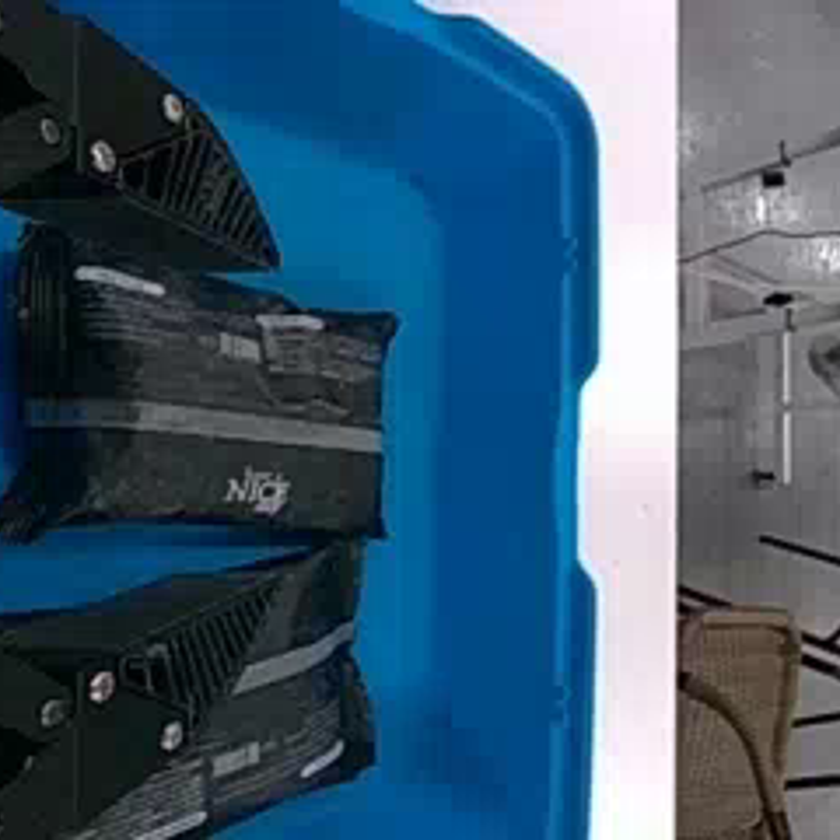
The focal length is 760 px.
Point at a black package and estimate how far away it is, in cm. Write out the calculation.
Location: (204, 386)
Opposite edges: (21, 383), (378, 432)
Size in pixels = √((378 - 21)² + (432 - 383)²) = 360 px
Physical size ≈ 11.2 cm
Distance = focal length × physical size / size in pixels = 760 × 11.2 / 360 = 23.6 cm
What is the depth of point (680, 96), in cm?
203.1
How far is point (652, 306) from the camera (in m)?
0.490
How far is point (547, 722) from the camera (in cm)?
29.1
